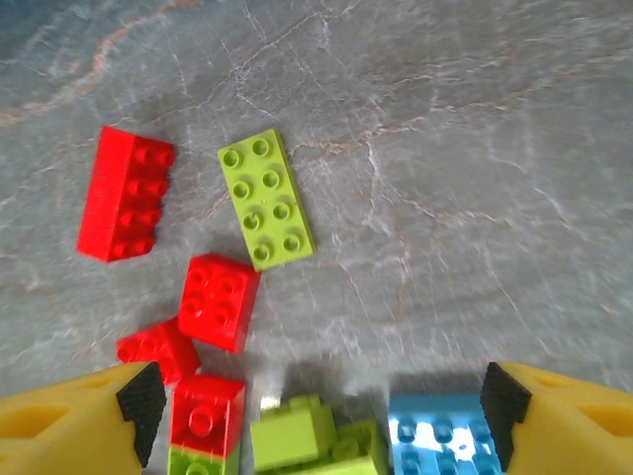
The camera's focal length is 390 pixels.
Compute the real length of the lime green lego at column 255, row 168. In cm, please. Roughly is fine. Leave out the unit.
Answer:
6
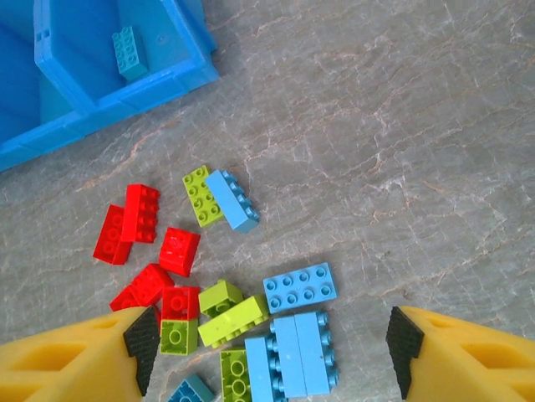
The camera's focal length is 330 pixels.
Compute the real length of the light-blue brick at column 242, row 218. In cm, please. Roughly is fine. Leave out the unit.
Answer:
7
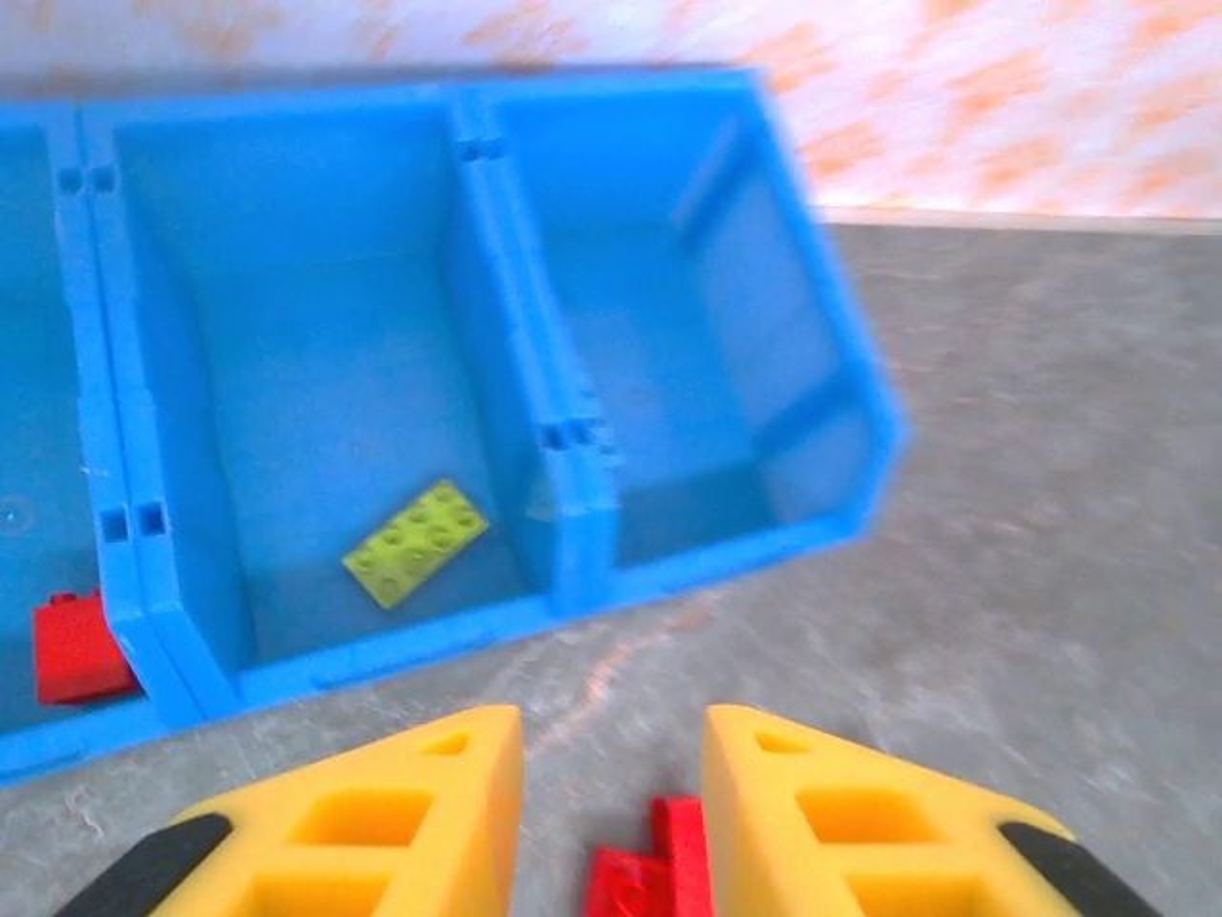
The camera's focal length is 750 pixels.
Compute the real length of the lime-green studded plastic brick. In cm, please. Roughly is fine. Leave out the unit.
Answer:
6
